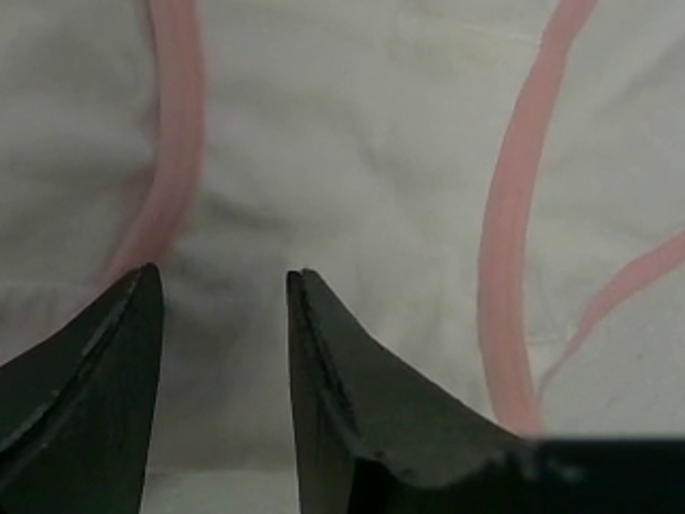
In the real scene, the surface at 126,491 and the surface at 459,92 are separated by 11 cm, point to point.
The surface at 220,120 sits 15 cm from the camera.
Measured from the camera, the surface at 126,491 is 11 cm away.
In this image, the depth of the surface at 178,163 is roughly 15 cm.
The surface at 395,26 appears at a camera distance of 17 cm.
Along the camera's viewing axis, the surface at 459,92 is 18 cm out.
